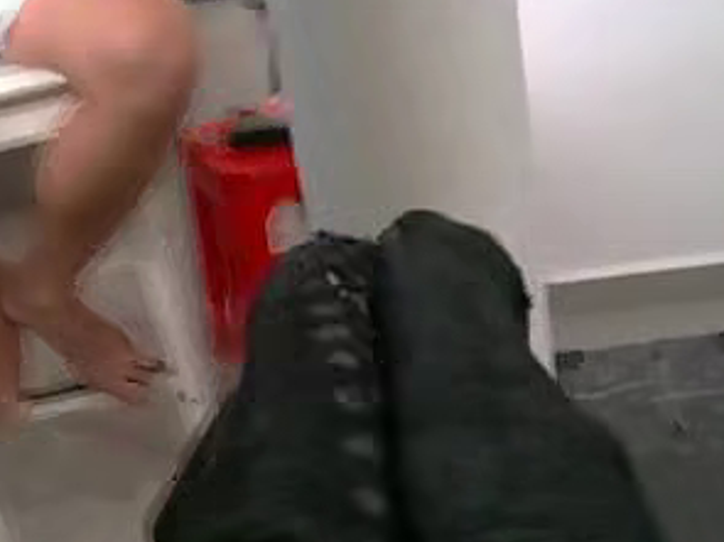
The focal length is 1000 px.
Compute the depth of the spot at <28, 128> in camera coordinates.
99.9 cm

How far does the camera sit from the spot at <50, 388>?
123.9 cm

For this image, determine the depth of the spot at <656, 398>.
40.3 cm

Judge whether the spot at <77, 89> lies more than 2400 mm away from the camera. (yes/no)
No

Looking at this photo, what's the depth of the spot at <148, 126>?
97.3 cm

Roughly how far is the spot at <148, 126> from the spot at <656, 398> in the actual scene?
68.7 cm

